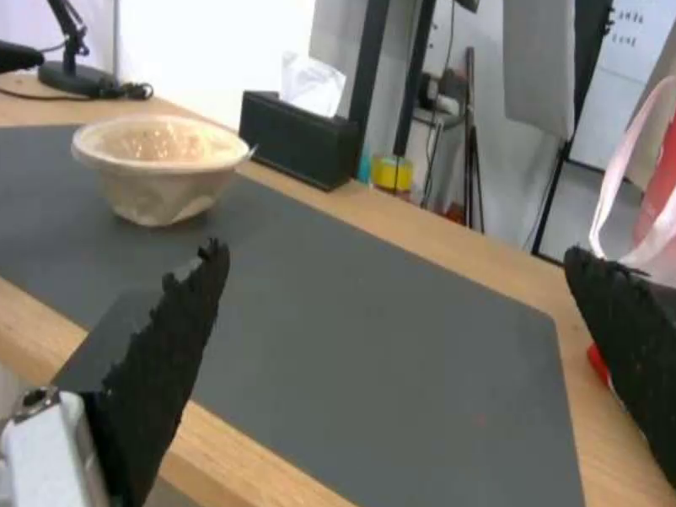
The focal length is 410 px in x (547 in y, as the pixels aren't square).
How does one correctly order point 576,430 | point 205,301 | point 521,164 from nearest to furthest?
point 205,301 < point 576,430 < point 521,164

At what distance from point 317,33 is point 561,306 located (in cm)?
65.4

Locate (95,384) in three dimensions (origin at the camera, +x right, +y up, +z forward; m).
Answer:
(-0.042, -0.017, 0.073)

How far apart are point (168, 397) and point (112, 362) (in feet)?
0.06

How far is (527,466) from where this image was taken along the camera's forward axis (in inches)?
12.85

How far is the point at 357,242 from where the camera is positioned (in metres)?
0.61

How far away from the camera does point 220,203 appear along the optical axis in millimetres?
606

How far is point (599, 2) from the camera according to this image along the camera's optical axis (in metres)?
1.54

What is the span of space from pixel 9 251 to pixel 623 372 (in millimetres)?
494

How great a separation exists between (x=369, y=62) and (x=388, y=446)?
0.83 metres

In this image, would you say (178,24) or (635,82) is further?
(635,82)

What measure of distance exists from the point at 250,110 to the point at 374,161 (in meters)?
0.47

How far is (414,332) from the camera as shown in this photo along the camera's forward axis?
0.45m

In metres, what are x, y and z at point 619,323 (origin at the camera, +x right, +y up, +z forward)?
(0.069, -0.013, 0.096)

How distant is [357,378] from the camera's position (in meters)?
0.37

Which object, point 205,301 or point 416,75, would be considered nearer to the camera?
point 205,301

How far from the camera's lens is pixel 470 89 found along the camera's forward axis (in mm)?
2810

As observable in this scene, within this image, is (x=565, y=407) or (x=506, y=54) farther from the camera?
(x=506, y=54)

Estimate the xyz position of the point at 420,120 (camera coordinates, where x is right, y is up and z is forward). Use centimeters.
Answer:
(39.2, 47.5, 193.9)

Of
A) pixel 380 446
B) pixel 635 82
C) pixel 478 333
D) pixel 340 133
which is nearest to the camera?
pixel 380 446

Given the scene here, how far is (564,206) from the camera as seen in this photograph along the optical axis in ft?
8.87

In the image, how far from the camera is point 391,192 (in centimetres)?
116.5

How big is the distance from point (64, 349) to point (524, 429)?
1.271ft
